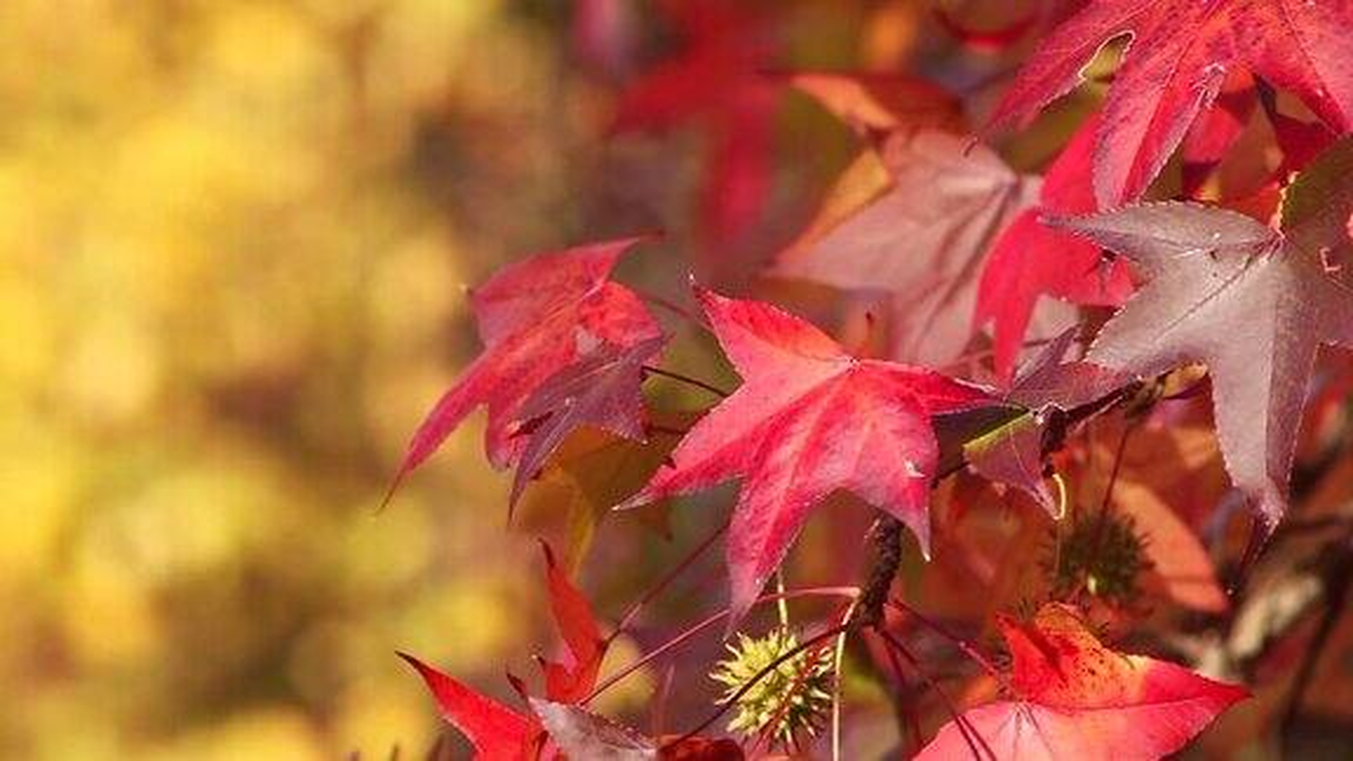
**Question:** Which has the larger distance to the camera, the spot at pixel column 1351, row 146 or the dark red leaf at column 534, row 341? Reply in plain English.
**Answer:** The dark red leaf at column 534, row 341, by depth.

**Question:** For this image, determine the depth of the spiky seed pod at column 778, row 687. [inches] Reply in plain English.
**Answer:** It's 40.6 in away.

**Question:** Would the maple leaf at column 806, row 435 be more than 22 in from the camera in this shot?
**Answer:** Yes

**Question:** Checking: how far is the dark red leaf at column 534, row 341 from the maple leaf at column 806, row 435 in inches? Reply in plain English.
**Answer:** About 5.7 in.

**Question:** I'd like to know which is nearer the camera: the spot at pixel column 1217, row 647 or the spot at pixel column 1344, row 196. Reply in plain English.
**Answer:** The spot at pixel column 1344, row 196 is closer.

**Question:** Give me the depth of the spot at pixel column 482, row 384. [inches] Reply in plain English.
**Answer:** Roughly 42.1 in.

**Question:** distance from the spot at pixel column 482, row 384 to the spot at pixel column 1217, row 647 in inches? Reply in plain English.
**Answer:** It comes to 16.2 in.

